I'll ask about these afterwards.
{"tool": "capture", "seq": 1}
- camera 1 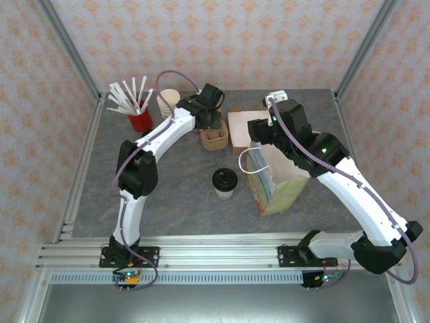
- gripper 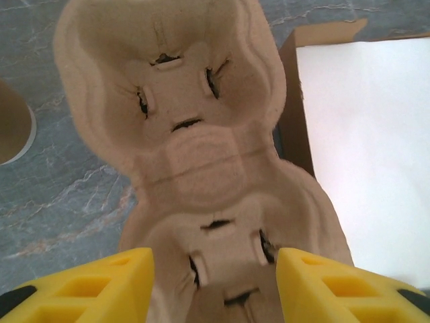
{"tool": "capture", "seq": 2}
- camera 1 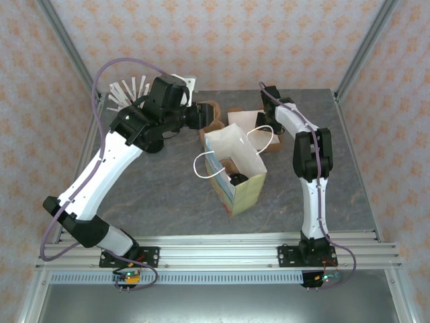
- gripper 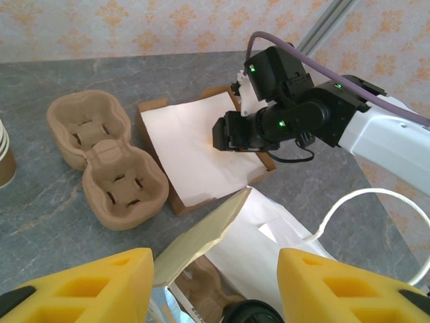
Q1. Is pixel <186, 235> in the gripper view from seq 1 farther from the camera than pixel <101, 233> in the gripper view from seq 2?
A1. no

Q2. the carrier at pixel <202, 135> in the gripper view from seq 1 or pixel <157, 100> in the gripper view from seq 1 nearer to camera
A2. the carrier at pixel <202, 135> in the gripper view from seq 1

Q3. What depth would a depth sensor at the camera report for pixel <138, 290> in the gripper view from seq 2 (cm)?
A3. 8cm

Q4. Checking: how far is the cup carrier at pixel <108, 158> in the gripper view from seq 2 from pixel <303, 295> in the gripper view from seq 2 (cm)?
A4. 35cm

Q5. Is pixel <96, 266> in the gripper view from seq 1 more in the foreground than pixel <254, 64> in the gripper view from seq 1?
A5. yes

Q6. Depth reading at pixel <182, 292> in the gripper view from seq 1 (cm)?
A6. 14cm

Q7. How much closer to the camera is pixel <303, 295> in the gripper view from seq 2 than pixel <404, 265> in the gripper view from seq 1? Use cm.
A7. 13cm

